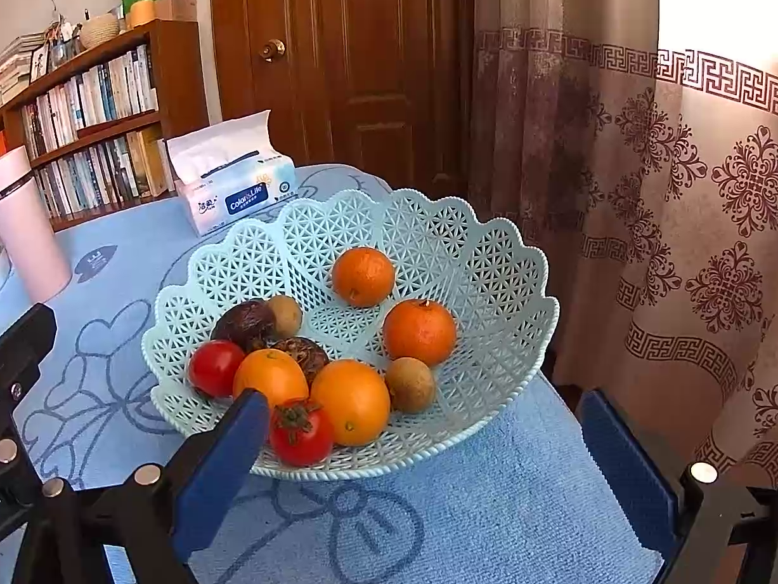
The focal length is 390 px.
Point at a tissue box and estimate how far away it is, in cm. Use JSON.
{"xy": [230, 169], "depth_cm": 37.2}
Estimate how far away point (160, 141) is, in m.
0.890
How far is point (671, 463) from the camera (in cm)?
6.7
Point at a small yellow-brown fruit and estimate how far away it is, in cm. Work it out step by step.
Pixel: (410, 378)
Edge pixels: (402, 357), (419, 411)
Apparent size = √((419 − 402)² + (411 − 357)²) = 57 px
Actual size ≈ 2.7 cm
Depth = focal length × actual size ÷ apparent size = 390 × 2.7 ÷ 57 = 18.5 cm
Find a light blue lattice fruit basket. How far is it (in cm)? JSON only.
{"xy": [456, 260], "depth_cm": 25.8}
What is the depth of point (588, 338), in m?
0.887
